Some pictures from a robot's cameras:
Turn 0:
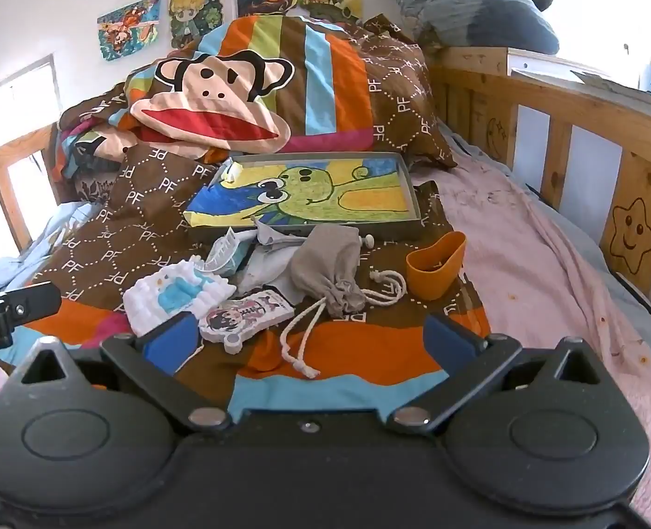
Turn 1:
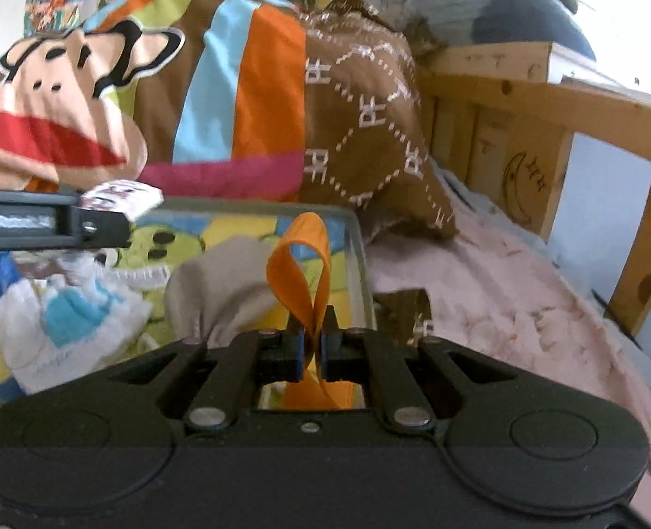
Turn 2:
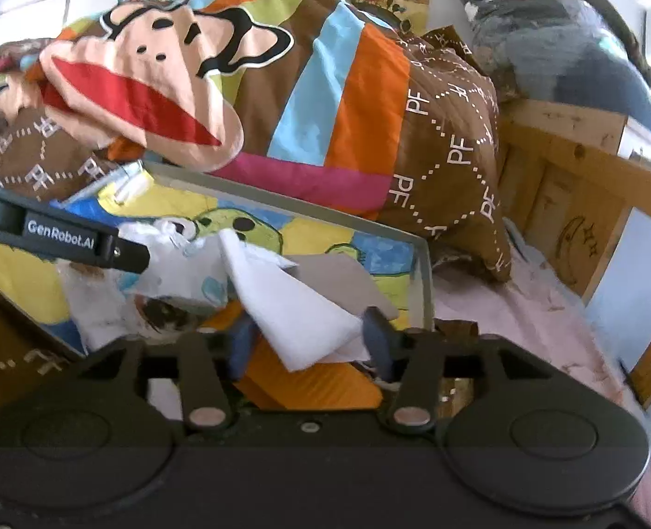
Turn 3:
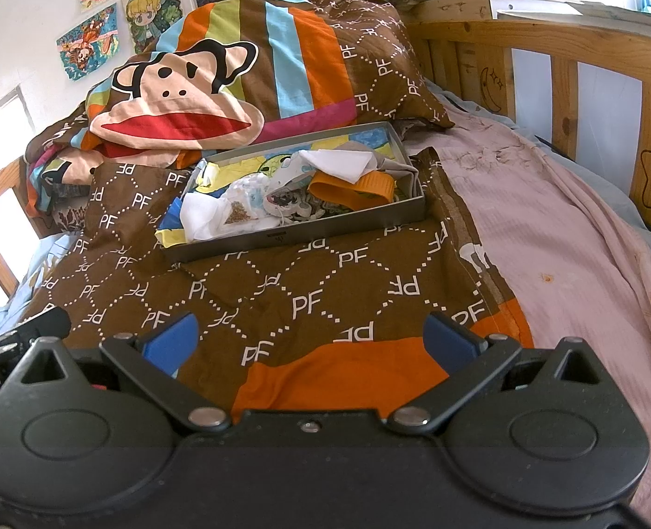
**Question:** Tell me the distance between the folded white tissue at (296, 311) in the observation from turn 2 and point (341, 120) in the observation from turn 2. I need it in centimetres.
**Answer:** 27.5

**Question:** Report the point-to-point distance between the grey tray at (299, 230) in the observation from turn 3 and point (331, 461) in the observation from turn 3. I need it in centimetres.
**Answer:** 38.5

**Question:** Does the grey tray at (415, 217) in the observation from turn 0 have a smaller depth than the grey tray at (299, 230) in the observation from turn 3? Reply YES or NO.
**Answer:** NO

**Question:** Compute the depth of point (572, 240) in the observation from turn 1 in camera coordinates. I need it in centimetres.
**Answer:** 30.4

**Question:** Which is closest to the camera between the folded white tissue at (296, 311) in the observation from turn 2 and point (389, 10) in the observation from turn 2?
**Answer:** folded white tissue at (296, 311) in the observation from turn 2

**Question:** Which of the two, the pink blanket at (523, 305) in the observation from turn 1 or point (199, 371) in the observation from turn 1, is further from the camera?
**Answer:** pink blanket at (523, 305) in the observation from turn 1

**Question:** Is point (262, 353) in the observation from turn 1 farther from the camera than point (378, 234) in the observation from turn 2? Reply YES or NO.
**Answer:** NO

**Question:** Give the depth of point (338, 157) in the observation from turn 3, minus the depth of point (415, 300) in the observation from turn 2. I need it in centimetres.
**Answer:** 11.3

